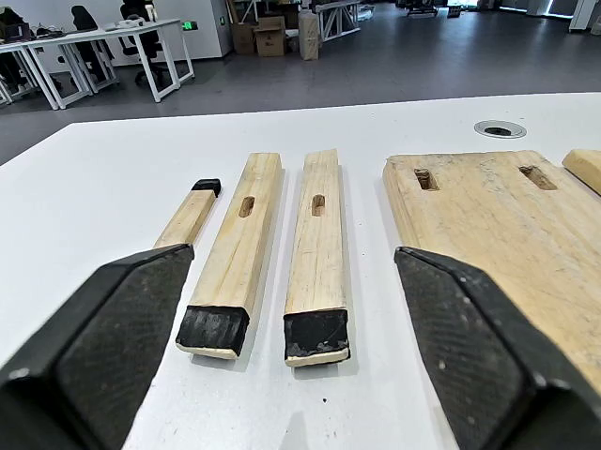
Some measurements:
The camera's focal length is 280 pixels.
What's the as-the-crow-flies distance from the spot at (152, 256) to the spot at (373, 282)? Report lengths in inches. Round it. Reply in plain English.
Roughly 6 in in a straight line.
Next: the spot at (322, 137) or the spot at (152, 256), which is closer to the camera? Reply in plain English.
I'd say the spot at (152, 256).
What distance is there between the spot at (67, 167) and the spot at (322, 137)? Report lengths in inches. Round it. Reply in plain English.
It's about 14 in.
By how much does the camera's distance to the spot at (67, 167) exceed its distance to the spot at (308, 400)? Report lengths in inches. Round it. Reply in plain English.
Roughly 9 in.
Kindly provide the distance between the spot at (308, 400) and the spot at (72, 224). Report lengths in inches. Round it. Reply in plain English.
Straight line: 11 in.
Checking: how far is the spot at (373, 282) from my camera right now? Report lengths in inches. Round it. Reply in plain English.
8 in, roughly.
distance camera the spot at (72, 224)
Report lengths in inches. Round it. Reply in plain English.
Its depth is about 11 in.
